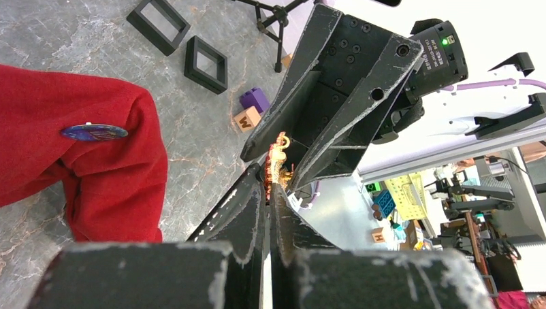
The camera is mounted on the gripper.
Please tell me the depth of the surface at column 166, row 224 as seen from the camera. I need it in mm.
roughly 342 mm
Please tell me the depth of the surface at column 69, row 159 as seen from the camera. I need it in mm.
roughly 230 mm
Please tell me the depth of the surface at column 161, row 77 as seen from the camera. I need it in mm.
roughly 400 mm
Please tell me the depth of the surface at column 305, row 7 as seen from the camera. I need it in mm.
roughly 692 mm
